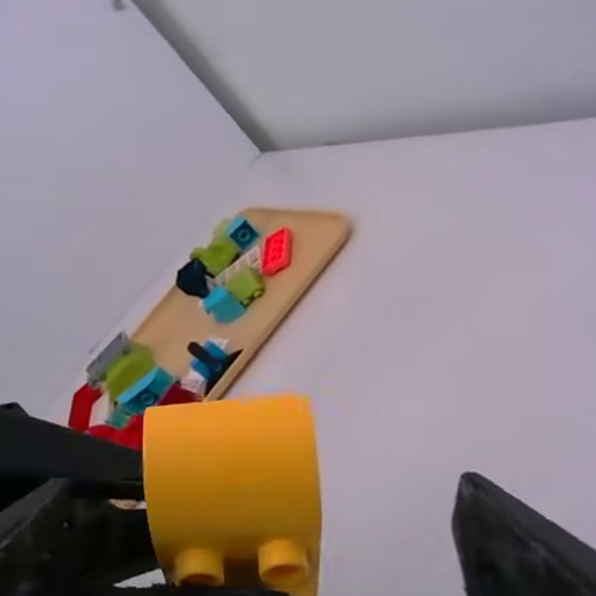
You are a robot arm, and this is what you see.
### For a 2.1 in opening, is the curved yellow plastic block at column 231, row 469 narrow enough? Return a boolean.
True

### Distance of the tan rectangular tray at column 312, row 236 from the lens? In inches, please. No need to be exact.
About 22 in

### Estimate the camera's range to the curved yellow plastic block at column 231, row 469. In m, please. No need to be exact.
About 0.09 m

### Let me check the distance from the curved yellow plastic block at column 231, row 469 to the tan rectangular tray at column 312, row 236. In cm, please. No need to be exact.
About 49 cm

